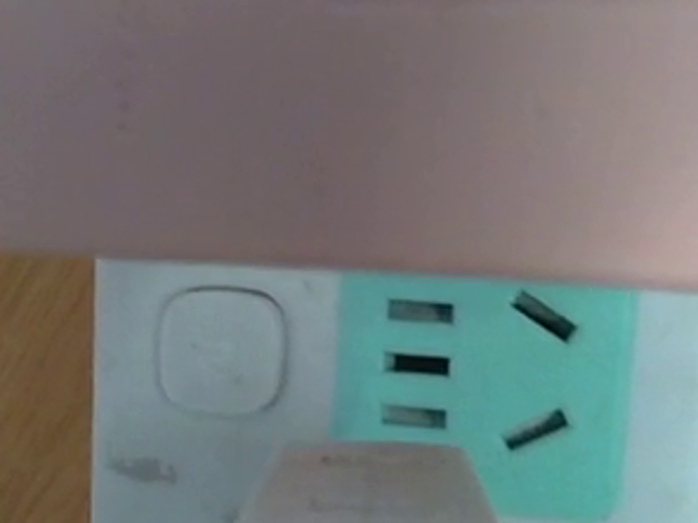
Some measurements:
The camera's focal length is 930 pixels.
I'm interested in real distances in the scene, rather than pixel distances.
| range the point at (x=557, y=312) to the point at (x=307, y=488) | 5 cm |
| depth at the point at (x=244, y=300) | 11 cm |
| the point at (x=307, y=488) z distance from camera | 6 cm |
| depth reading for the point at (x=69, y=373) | 15 cm |
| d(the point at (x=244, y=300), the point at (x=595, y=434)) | 4 cm |
